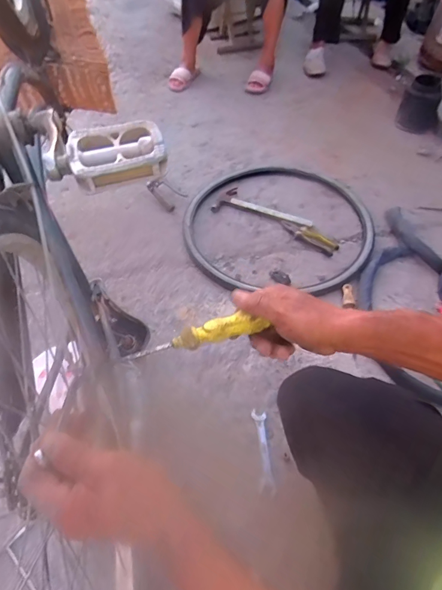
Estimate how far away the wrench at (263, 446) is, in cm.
78.6
